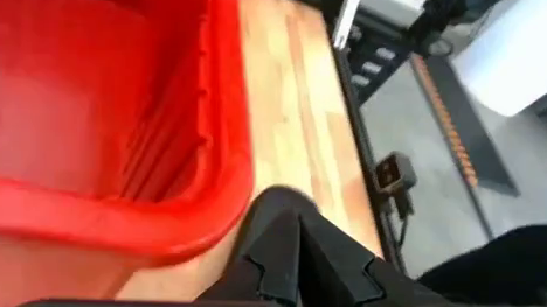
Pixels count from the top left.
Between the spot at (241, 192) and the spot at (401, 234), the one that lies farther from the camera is the spot at (401, 234).
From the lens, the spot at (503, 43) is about 2996 millimetres away.
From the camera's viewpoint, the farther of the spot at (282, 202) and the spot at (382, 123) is the spot at (382, 123).
